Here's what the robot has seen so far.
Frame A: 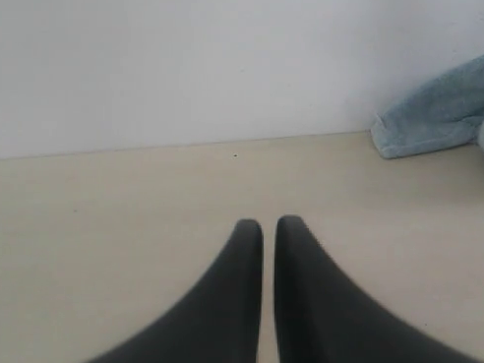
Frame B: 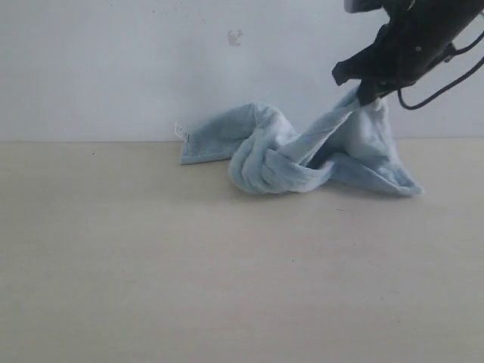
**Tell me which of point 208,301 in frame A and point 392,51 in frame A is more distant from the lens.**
My answer is point 392,51 in frame A.

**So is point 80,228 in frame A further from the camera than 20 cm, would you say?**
yes

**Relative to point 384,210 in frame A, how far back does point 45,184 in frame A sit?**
Estimated 11.1 cm.

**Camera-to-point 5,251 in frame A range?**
Depth: 45.6 cm.

